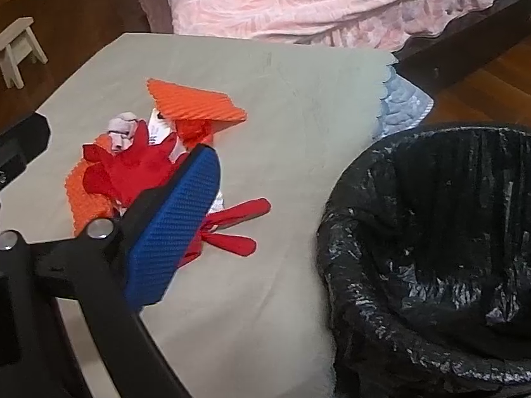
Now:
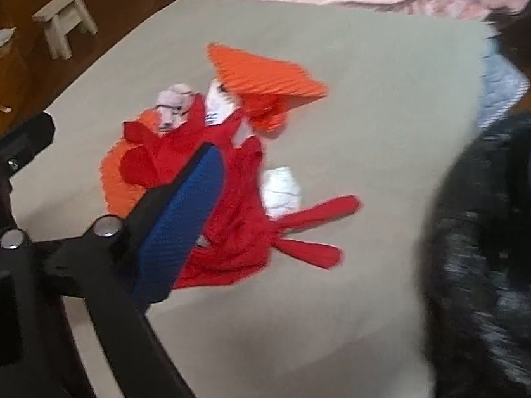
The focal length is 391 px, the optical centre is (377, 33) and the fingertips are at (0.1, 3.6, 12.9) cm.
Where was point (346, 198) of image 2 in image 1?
[259, 201]
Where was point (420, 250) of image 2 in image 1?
[316, 240]
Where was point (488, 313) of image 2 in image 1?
[365, 288]
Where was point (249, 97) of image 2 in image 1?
[182, 123]
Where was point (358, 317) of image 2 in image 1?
[269, 295]
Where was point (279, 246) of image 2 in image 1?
[207, 239]
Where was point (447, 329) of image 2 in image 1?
[332, 301]
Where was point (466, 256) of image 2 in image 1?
[342, 241]
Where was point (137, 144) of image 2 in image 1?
[95, 162]
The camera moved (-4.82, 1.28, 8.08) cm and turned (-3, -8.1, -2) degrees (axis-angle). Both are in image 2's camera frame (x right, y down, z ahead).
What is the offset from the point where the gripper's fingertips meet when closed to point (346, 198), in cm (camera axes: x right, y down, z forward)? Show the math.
Same point in image 1: (259, 201)
Lens distortion: too large to triangulate
Estimated depth ≈ 29.8 cm
Right of the camera ≈ -2.5 cm
Down from the camera ≈ 13.5 cm
Offset = (right, down, depth) − fingertips = (-2.5, 13.5, 29.8) − (0.1, 3.6, 12.9) = (-2.6, 9.9, 16.9) cm
Between the fingers? no
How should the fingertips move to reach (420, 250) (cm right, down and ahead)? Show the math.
Same point in image 1: (316, 240)
Lens distortion: too large to triangulate
Estimated depth ≈ 26.3 cm
Right of the camera ≈ 3.3 cm
Down from the camera ≈ 16.5 cm
Offset = (right, down, depth) − fingertips = (3.3, 16.5, 26.3) − (0.1, 3.6, 12.9) = (3.2, 12.9, 13.4) cm
Between the fingers? no
